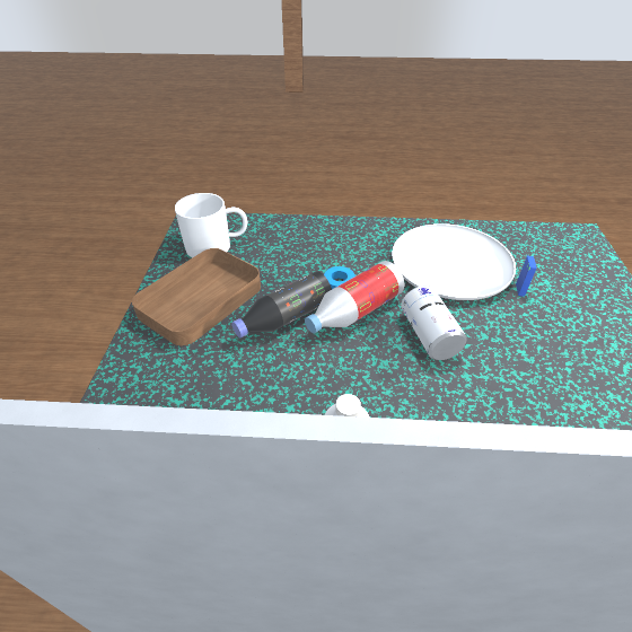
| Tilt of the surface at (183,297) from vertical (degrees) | 90 deg |
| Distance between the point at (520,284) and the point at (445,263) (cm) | 15.1cm |
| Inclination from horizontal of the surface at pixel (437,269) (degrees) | 0 deg |
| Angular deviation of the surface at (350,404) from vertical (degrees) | 90 deg |
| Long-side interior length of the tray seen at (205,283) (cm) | 20.8cm |
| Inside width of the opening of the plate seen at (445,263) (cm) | 23.7cm |
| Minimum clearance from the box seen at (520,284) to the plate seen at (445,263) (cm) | 0.7cm |
